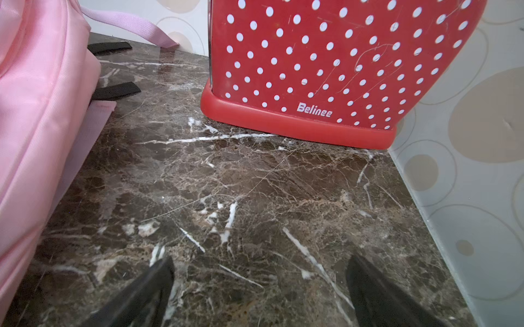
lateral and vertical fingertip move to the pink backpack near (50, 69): left 16.7 cm, up 8.5 cm
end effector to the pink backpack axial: 9.5 cm
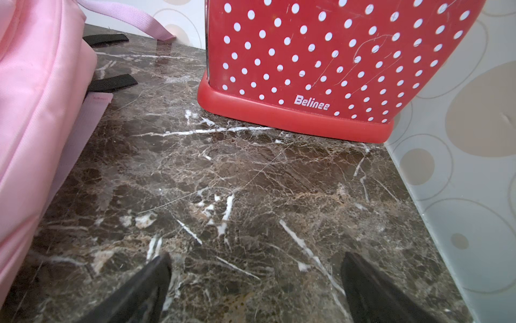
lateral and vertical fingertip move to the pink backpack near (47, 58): left 16.4 cm, up 9.1 cm
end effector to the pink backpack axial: 9.4 cm
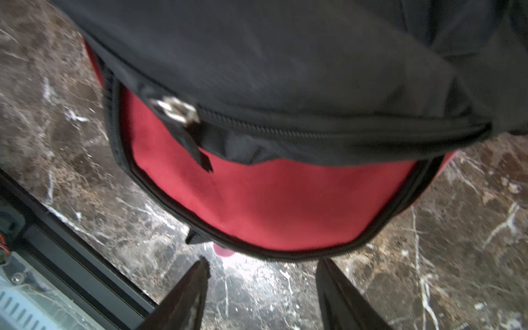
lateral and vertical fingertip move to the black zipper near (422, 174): right 14.4 cm, up 0.5 cm
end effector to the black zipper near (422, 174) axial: 8.5 cm
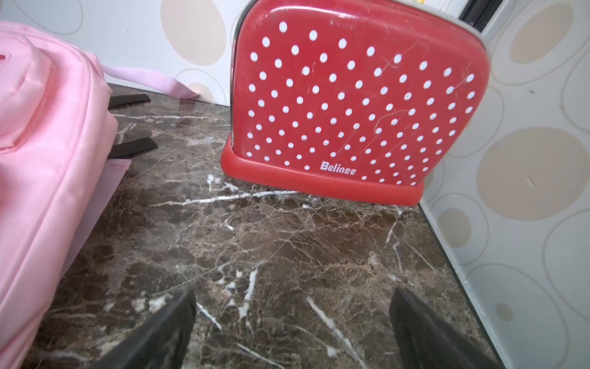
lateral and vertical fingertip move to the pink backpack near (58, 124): left 19.0 cm, up 5.3 cm
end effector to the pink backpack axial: 10.4 cm
